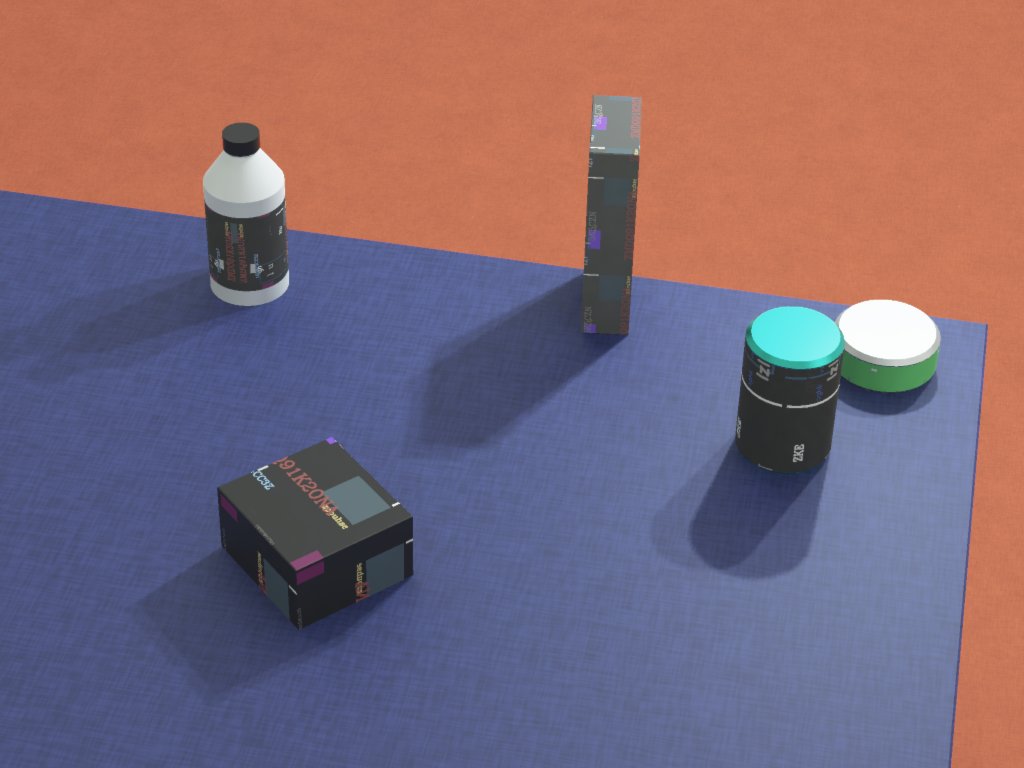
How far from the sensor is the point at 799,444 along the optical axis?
1.84 metres

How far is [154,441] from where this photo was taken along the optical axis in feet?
6.16

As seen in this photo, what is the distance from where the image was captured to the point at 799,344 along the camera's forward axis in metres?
1.81

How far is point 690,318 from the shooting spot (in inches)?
79.15

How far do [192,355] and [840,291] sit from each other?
5.106 ft

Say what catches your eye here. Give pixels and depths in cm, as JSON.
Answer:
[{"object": "bottle", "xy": [246, 221], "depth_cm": 195.9}]

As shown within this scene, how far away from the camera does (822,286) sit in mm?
3351

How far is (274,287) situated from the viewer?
2.01 metres

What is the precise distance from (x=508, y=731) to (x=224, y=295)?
529 millimetres

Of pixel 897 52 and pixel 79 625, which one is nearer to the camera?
pixel 79 625

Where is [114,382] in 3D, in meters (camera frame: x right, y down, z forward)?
(-0.315, -0.001, 1.932)

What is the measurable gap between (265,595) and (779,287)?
1.71 m

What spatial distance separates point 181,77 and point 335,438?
76.93 inches

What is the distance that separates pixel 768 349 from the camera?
180.3 centimetres

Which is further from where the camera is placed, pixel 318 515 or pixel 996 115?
pixel 996 115

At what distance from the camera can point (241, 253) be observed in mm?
1978

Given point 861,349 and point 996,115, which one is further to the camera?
point 996,115

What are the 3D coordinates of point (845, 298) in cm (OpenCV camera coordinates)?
(45.5, -11.7, 333.1)
